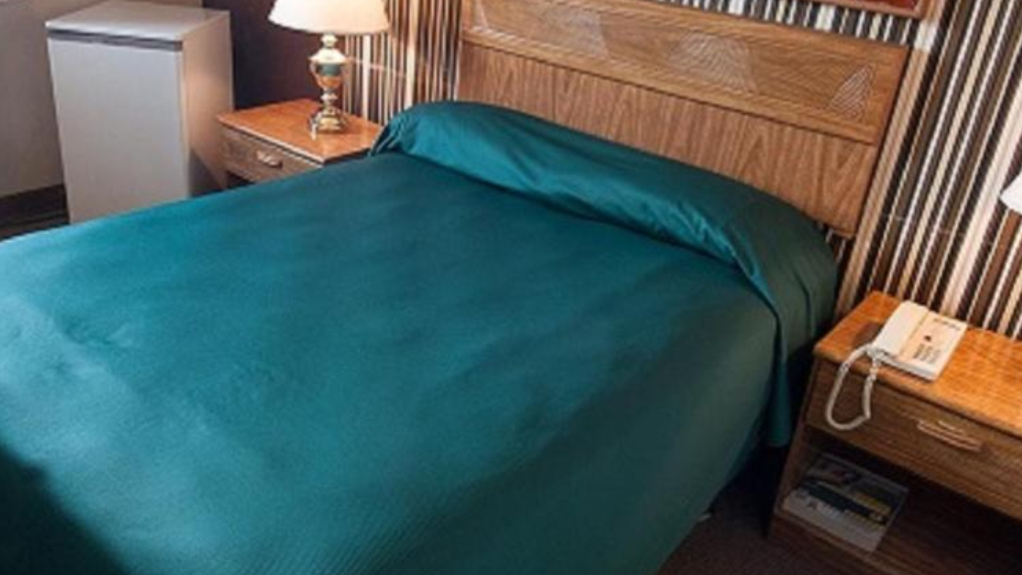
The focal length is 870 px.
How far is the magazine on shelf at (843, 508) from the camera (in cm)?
201.0
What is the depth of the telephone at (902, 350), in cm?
178.7
